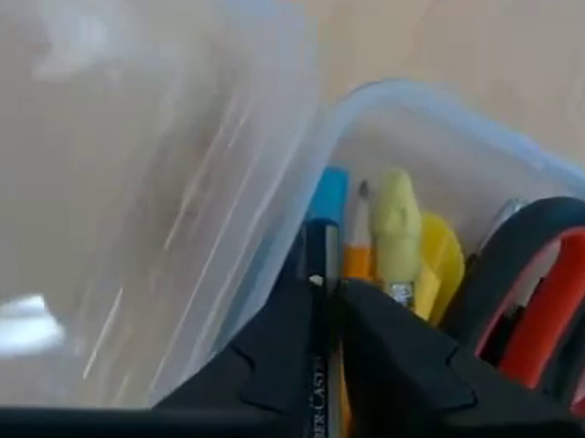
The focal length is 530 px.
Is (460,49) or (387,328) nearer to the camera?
(387,328)

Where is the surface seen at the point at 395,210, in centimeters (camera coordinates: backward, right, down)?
(-11.3, 2.1, -0.2)

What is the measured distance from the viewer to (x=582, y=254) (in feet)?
0.41

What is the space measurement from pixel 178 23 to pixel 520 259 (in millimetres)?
95

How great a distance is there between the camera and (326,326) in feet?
0.32

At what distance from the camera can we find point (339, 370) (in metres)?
0.10

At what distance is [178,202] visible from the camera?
128 mm

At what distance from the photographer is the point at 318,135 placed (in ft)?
0.43

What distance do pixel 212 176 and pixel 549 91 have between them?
0.09 metres

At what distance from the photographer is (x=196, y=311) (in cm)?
13.3

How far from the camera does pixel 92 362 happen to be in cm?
13.1

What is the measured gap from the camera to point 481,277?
120mm

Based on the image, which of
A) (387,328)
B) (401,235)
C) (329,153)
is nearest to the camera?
(387,328)

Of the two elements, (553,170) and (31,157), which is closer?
(31,157)

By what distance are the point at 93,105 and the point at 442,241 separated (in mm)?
87

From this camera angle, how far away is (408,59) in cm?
13.2

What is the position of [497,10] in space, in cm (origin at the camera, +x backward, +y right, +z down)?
(-13.4, 5.1, -5.2)

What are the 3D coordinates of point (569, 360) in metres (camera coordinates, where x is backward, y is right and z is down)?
(-0.129, 0.065, 0.033)

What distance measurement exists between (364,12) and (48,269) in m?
0.10

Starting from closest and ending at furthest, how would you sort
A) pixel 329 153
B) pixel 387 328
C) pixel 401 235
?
pixel 387 328, pixel 401 235, pixel 329 153

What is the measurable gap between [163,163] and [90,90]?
24mm

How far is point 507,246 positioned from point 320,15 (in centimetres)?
6.9

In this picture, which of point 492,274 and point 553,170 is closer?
point 492,274
